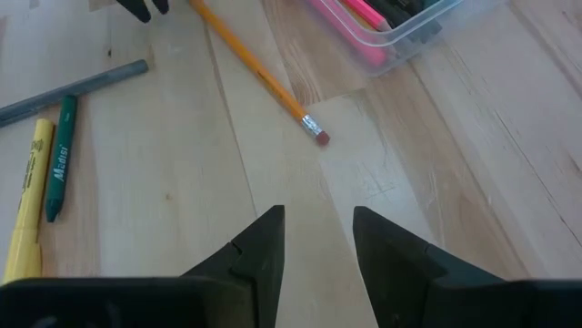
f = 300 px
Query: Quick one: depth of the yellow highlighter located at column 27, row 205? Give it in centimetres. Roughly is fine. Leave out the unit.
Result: 18
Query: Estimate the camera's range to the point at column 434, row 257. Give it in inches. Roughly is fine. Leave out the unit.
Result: 3
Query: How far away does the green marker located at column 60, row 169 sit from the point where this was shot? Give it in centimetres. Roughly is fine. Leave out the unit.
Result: 19
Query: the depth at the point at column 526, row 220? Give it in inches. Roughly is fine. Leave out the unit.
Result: 6
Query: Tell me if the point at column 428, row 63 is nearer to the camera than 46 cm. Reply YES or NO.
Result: YES
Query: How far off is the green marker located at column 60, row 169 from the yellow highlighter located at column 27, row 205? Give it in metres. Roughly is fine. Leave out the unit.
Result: 0.03
